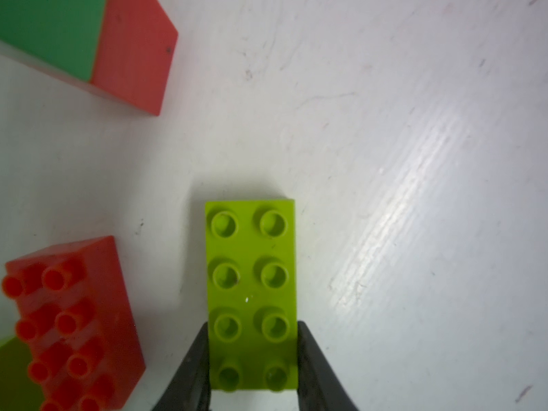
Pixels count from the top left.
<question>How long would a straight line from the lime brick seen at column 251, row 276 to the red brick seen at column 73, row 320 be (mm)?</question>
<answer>They're about 71 millimeters apart.</answer>
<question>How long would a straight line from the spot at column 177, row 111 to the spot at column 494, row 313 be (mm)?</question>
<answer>They're about 158 millimeters apart.</answer>
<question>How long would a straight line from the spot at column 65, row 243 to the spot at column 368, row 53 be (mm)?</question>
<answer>They're about 149 millimeters apart.</answer>
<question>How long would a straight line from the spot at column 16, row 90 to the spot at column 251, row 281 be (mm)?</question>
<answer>They're about 123 millimeters apart.</answer>
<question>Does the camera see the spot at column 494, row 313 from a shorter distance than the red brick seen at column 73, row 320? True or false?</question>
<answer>false</answer>
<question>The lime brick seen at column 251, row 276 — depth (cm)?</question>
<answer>Around 8.2 centimeters.</answer>
